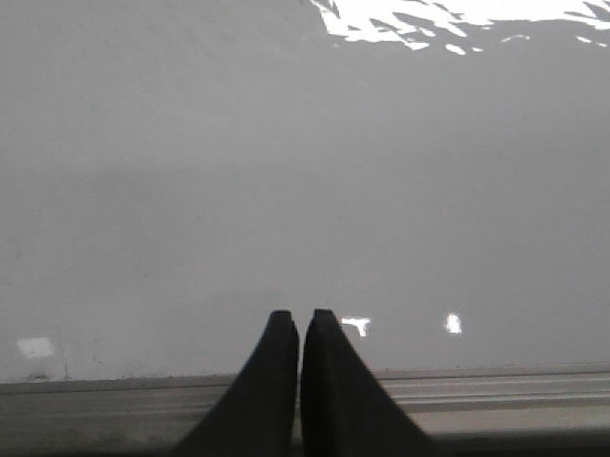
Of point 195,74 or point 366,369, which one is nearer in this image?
point 366,369

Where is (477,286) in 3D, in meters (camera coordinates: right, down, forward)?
(0.049, 0.017, 0.158)

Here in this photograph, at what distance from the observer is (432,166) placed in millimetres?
161

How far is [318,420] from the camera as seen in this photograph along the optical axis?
0.084 metres

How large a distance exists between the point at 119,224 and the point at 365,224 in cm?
7.4

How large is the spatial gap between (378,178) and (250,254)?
1.74 inches

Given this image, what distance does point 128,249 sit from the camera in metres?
0.163

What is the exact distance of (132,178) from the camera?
0.164 meters

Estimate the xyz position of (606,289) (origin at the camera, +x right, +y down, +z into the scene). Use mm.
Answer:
(85, 17, 156)

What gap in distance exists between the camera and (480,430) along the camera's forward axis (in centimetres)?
15.0

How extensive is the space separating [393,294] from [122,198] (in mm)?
86

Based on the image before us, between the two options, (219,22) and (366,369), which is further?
(219,22)

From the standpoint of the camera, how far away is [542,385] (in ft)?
0.510

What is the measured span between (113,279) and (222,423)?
10.1 centimetres

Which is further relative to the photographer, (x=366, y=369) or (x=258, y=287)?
(x=258, y=287)

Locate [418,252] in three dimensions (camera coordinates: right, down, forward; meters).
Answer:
(0.033, 0.007, 0.160)

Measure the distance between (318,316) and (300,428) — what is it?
0.021 meters

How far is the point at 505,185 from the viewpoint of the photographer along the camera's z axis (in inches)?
6.27

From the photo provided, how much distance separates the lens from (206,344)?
16.1cm

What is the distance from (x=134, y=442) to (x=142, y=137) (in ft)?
0.282

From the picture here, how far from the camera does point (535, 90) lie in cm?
16.1
